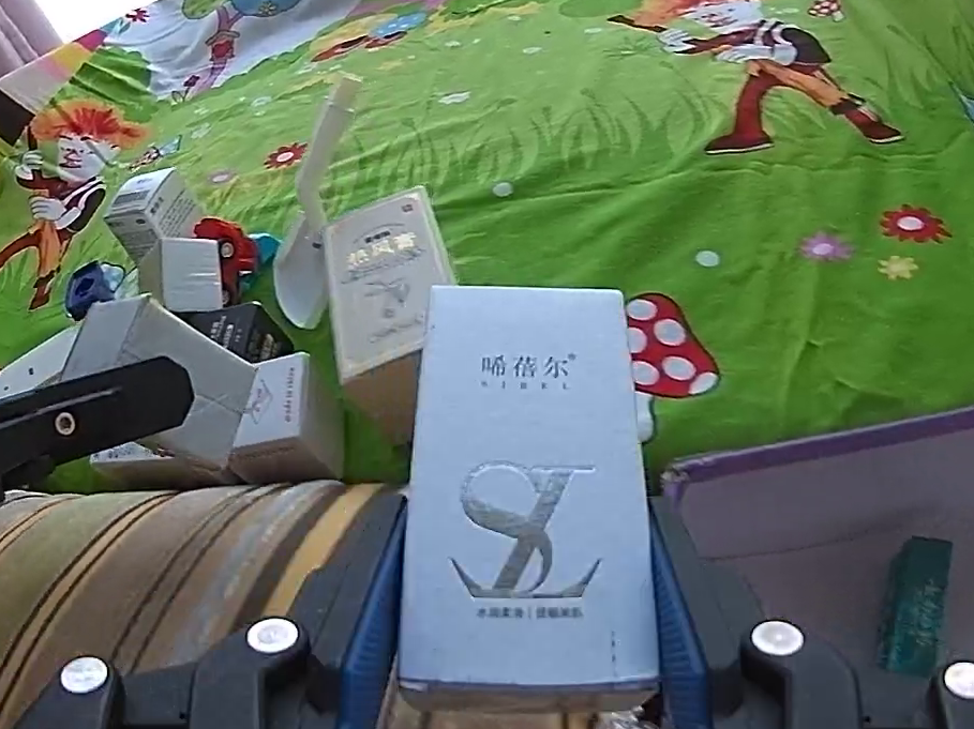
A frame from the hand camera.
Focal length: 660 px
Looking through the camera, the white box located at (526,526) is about 0.105 m away.
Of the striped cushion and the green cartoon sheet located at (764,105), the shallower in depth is the striped cushion.
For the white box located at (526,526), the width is 0.040 m.
